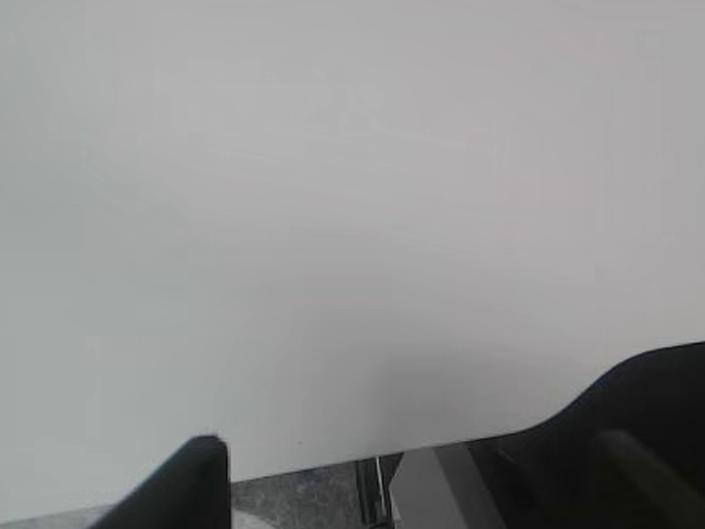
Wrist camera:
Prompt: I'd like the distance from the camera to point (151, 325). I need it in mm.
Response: Close to 308 mm.

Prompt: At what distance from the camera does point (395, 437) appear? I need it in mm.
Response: I'd estimate 316 mm.

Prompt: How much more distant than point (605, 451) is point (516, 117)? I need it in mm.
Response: by 200 mm

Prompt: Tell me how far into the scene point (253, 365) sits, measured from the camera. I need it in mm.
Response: The camera is 311 mm from point (253, 365).

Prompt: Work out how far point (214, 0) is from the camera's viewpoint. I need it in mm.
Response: Roughly 298 mm.

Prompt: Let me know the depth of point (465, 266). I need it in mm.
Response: Depth: 311 mm.

